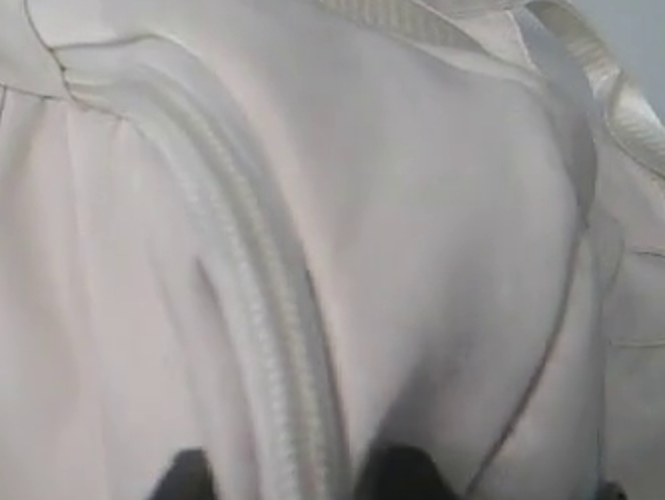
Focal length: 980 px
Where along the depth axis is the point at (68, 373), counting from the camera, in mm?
about 257mm
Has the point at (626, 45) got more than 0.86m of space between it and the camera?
no
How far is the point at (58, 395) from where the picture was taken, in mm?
about 254mm
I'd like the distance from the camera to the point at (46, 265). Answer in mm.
about 266mm
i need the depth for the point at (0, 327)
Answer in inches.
about 10.2in
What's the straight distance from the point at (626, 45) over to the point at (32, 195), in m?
about 0.408m
